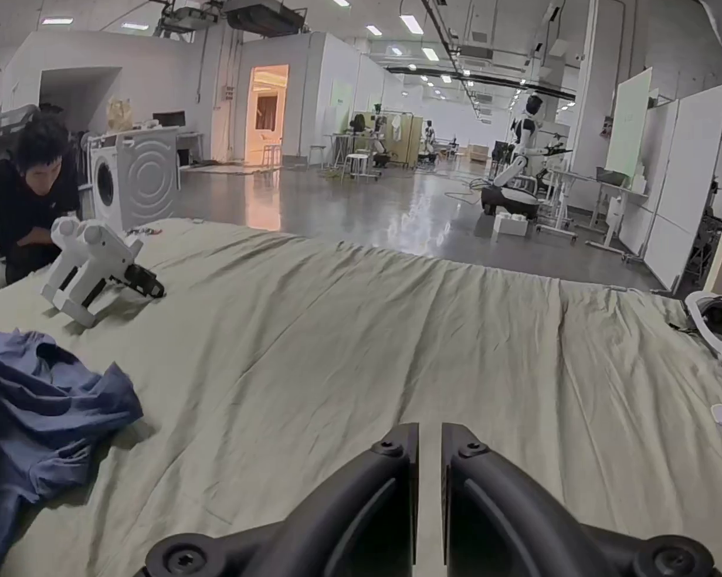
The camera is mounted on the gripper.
Prompt: how far apart point (538, 304) and point (675, 485)
(in meters)
Response: 0.48 m

Prompt: Which is the more distant of point (502, 97) and point (641, 261)?
Response: point (502, 97)

Prompt: Is point (284, 516) at a shallower depth than point (404, 22)?
Response: yes

Prompt: Tell me the distance from the viewpoint to point (675, 485). (in meters)
Response: 0.22 m

Prompt: How far off is point (330, 77) from whoever took this picture, in meters?
Response: 6.12 m

Prompt: camera to point (538, 304) distance pls
(in meters)
Response: 0.65 m

Prompt: Point (330, 77) and point (284, 516): distance, in meters?
Response: 7.47 m

